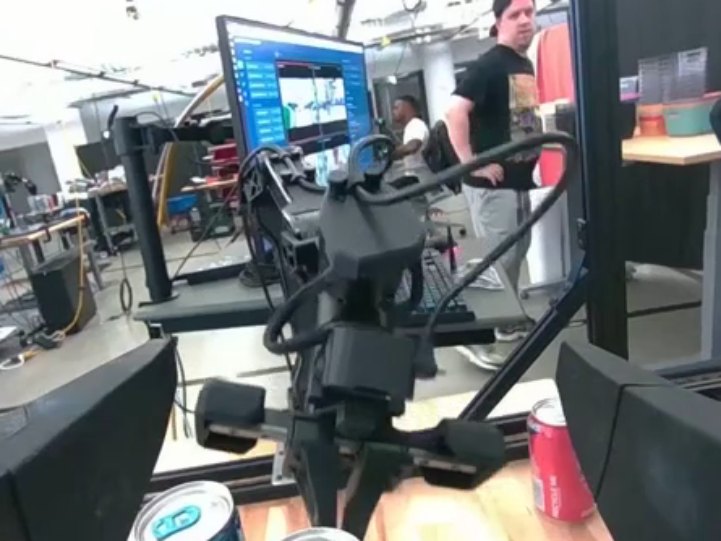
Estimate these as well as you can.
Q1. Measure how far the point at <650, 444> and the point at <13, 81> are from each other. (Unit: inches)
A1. 230.8 in.

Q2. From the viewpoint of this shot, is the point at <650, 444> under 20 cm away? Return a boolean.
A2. True

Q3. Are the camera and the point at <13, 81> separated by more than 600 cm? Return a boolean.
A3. False

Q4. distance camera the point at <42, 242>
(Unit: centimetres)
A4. 429.7 cm.

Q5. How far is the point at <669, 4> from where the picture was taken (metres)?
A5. 2.683 m.

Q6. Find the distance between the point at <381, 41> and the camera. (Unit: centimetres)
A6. 497.2 cm.

